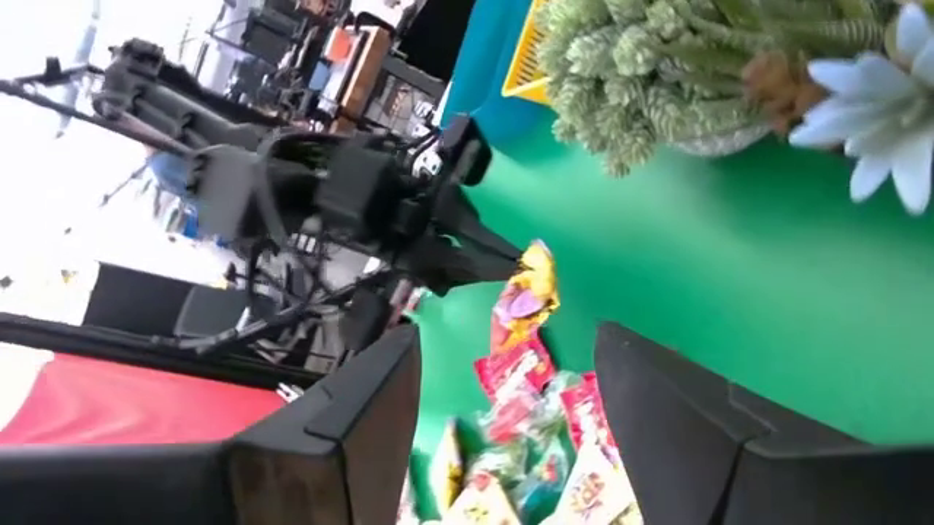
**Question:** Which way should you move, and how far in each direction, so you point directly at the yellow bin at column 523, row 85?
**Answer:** right: 4.0cm and up: 5.8cm

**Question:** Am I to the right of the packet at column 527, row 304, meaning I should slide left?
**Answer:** no

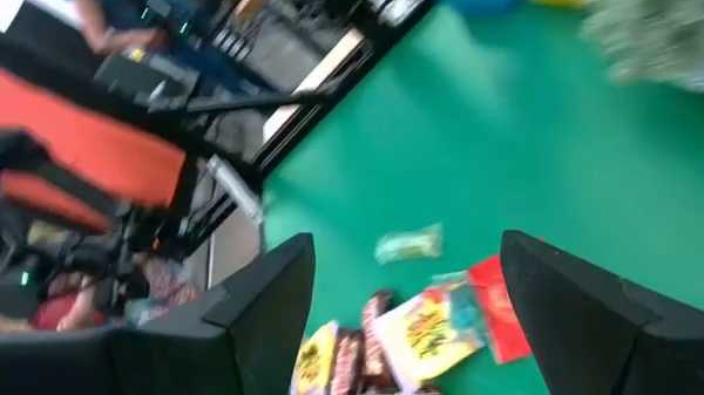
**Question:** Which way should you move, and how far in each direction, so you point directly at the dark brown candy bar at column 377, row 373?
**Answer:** left: 0.8cm and down: 23.9cm

